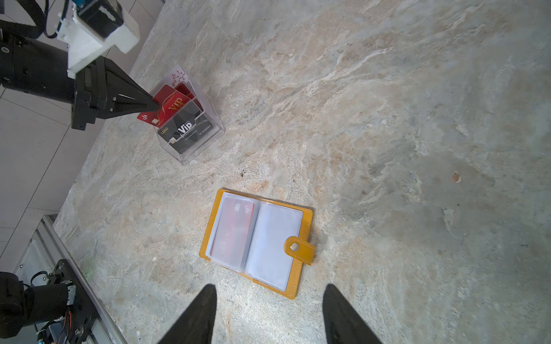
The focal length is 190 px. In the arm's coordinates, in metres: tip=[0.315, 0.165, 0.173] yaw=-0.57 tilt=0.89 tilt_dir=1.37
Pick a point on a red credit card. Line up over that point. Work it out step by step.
Red credit card: pixel (231, 232)
Spot straight below the gripper: (318, 274)
Gap right in the image: about -0.117 m
Gap up in the image: about 0.051 m
Image right, in the arm's axes = (cos(yaw), sin(yaw)) = (cos(-0.57), sin(-0.57)) = (0.842, -0.540)
Image up, in the arm's axes = (-sin(yaw), cos(yaw)) = (0.540, 0.842)
Move = gap right * image right + gap up * image up = -0.117 * (0.842, -0.540) + 0.051 * (0.540, 0.842) = (-0.071, 0.106) m
New position = tip + move = (0.315, 0.165) + (-0.071, 0.106) = (0.244, 0.271) m
Distance to move = sqrt((-0.071)^2 + 0.106^2) = 0.128 m
Lined up before the move (within 0.02 m)? 0.128 >= 0.02, so no
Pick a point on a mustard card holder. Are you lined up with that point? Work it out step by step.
Mustard card holder: pixel (300, 250)
Spot straight below the gripper: (318, 274)
Gap right in the image: about -0.013 m
Gap up in the image: about 0.025 m
Image right, in the arm's axes = (cos(yaw), sin(yaw)) = (cos(-0.57), sin(-0.57)) = (0.842, -0.540)
Image up, in the arm's axes = (-sin(yaw), cos(yaw)) = (0.540, 0.842)
Move = gap right * image right + gap up * image up = -0.013 * (0.842, -0.540) + 0.025 * (0.540, 0.842) = (0.003, 0.028) m
New position = tip + move = (0.315, 0.165) + (0.003, 0.028) = (0.318, 0.193) m
Distance to move = sqrt(0.003^2 + 0.028^2) = 0.028 m
Lined up (within 0.02 m)? 0.028 >= 0.02, so no
